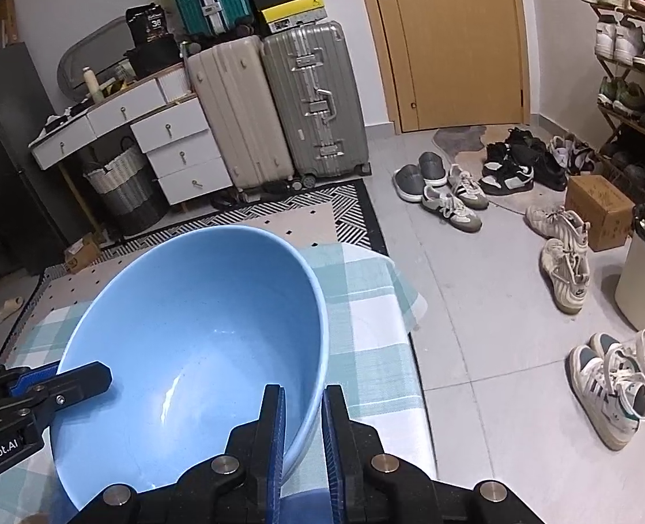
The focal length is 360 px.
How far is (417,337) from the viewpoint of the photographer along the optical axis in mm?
887

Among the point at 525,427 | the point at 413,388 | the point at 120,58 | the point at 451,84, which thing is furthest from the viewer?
the point at 451,84

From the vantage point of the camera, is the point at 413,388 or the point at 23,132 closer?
the point at 413,388

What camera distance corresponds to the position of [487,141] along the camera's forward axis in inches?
68.71

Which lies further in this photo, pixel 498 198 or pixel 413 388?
pixel 498 198

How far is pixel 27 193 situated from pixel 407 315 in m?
2.080

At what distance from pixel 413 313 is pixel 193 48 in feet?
4.666

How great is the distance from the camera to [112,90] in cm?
129.4

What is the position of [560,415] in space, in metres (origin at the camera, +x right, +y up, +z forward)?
(0.557, -0.327, 0.615)

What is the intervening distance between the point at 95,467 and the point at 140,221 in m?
1.847

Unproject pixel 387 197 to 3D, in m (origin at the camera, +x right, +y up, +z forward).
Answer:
(0.269, 0.272, 1.443)

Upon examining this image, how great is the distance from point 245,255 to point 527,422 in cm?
75.8

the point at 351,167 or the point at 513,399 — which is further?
the point at 351,167

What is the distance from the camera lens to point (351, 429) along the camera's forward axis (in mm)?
88

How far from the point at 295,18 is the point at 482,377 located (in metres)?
1.509

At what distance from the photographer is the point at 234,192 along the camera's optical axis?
1.673 metres

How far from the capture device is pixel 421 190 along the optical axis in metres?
1.347

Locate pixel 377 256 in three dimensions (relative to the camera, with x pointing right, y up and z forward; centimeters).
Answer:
(7.3, 0.8, 46.5)

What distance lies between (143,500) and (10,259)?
2.833 metres

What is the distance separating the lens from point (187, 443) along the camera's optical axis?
0.172m

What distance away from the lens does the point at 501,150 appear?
4.714 ft

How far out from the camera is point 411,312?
49.5cm

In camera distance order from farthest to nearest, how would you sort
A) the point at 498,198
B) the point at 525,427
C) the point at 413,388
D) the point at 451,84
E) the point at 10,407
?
the point at 451,84, the point at 498,198, the point at 525,427, the point at 413,388, the point at 10,407
